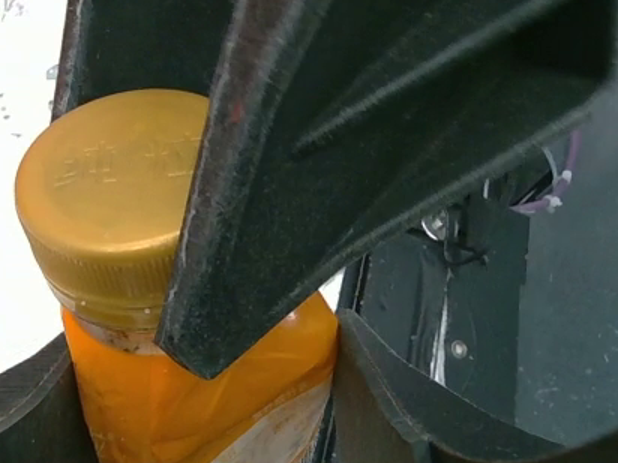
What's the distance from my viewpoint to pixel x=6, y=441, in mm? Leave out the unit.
73
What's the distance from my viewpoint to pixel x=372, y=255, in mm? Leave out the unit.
440
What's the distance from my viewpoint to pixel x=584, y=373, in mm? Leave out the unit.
449
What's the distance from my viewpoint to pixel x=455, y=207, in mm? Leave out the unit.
477
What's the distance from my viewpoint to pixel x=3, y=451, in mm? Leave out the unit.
72
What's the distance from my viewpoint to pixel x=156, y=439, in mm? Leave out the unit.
101
